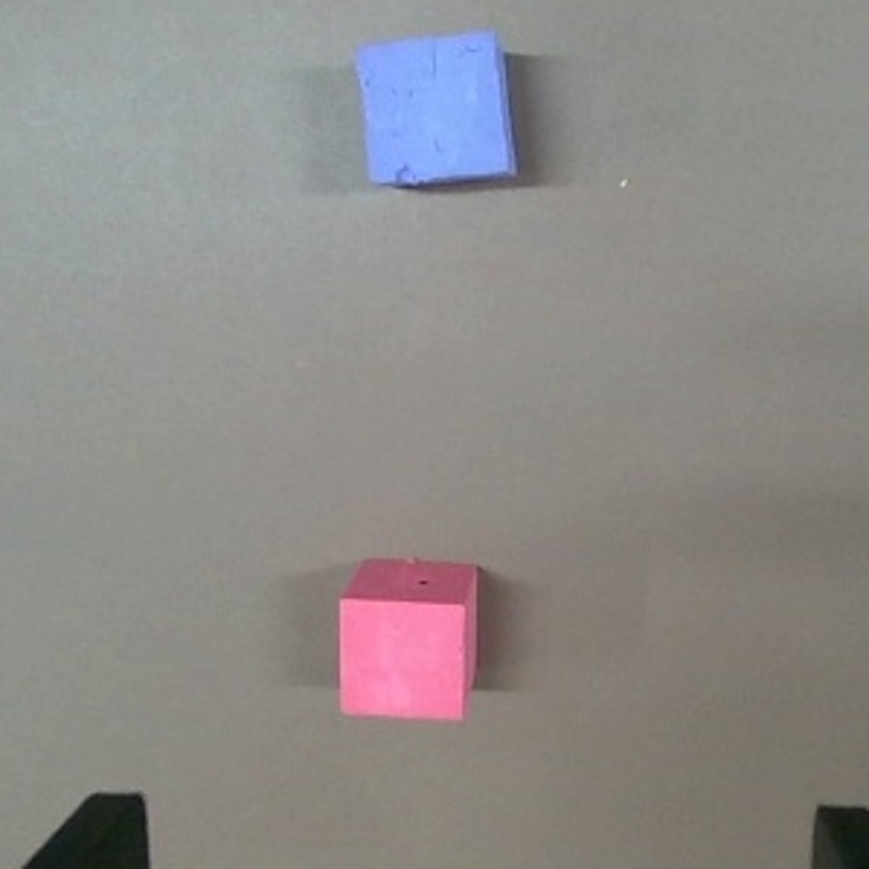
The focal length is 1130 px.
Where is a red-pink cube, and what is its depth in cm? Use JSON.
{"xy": [411, 611], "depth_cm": 53.1}
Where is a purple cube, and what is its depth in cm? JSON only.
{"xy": [437, 103], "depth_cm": 48.4}
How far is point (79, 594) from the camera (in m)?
0.595
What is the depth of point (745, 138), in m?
0.538
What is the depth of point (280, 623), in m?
0.595
